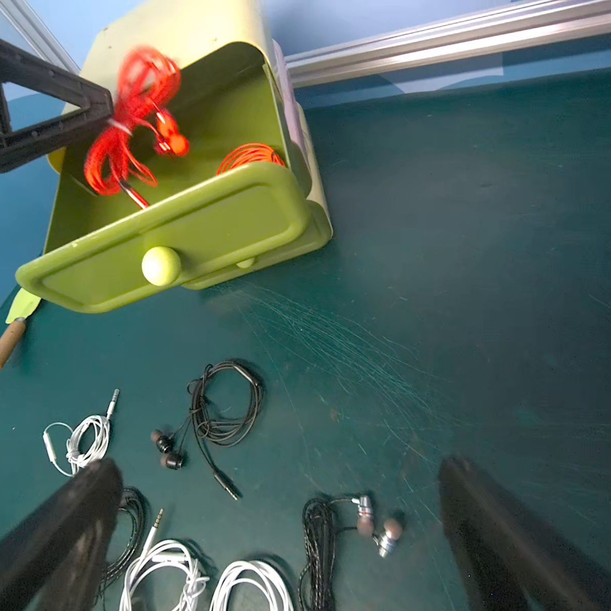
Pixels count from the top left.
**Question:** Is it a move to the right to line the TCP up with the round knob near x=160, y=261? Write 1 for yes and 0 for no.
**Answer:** 0

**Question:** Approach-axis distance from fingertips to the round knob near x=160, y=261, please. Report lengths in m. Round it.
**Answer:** 0.14

